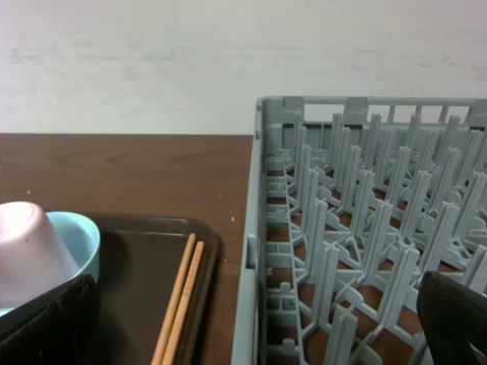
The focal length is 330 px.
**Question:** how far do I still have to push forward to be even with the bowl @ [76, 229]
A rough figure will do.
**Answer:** approx. 19 cm

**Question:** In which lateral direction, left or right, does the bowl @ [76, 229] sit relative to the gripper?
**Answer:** left

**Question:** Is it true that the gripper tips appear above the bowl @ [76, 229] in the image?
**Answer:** no

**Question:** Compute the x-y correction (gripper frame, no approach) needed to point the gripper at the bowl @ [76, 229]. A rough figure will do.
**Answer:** left 17 cm / down 10 cm

